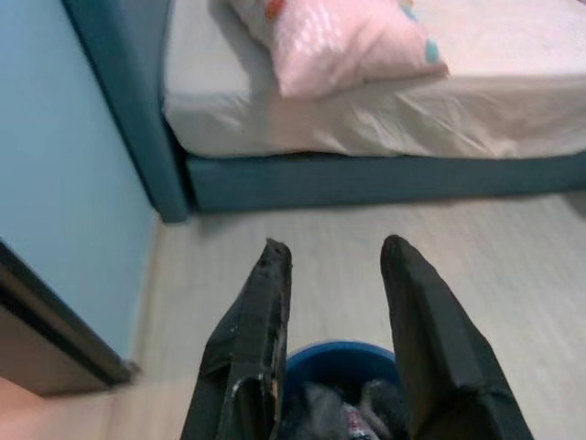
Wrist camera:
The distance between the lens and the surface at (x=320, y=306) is 91.7 cm.
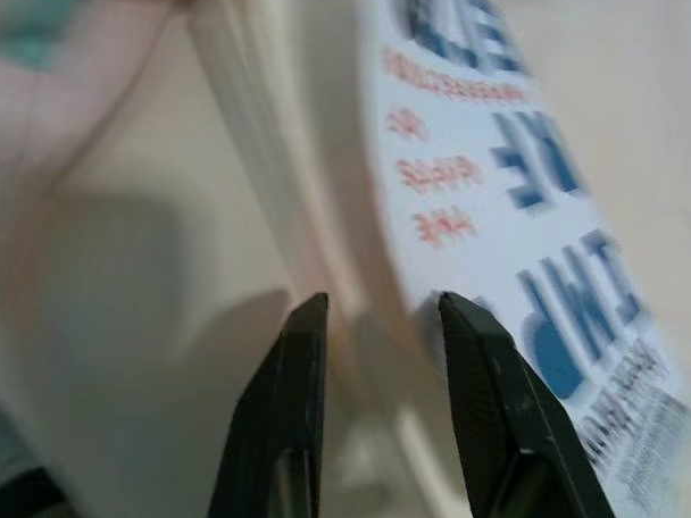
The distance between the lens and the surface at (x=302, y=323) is 9.0 cm.
